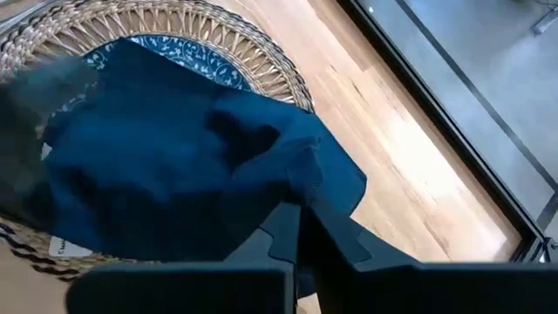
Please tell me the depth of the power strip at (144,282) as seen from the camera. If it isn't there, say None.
None
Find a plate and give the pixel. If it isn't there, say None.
(188,53)
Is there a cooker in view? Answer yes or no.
no
